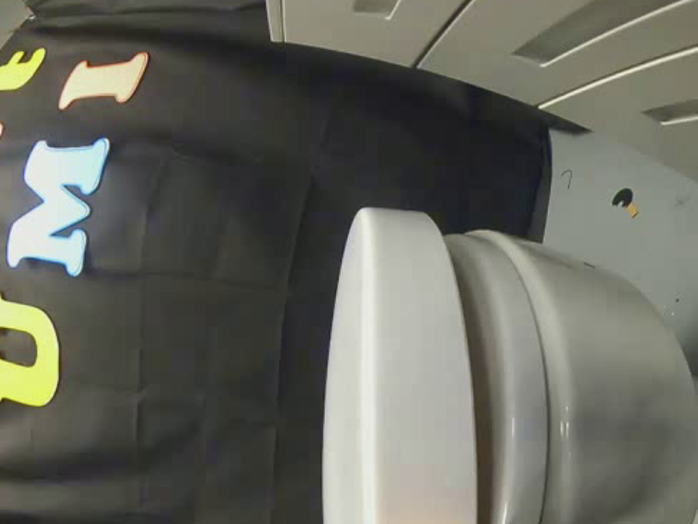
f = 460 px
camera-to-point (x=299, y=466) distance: 115.0 cm
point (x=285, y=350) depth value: 116.2 cm
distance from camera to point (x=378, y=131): 120.4 cm
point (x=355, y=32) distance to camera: 36.5 cm
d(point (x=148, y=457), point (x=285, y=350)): 54.8 cm
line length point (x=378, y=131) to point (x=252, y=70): 42.6 cm
